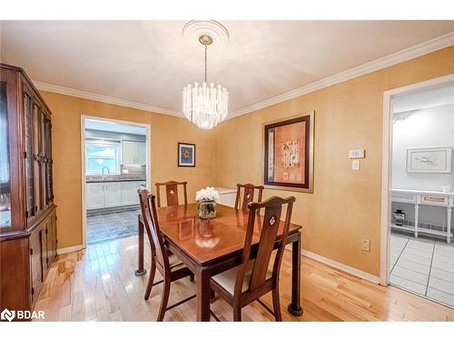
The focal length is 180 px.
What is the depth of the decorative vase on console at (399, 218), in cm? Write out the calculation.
Edges: (399, 209), (399, 225)
Actual span ≈ 33.0 cm
Span in pixels = 225 - 209 = 16 px
Distance from the camera = focal length * actual span / span in pixels = 180 * 33.0 / 16 = 371.2 cm
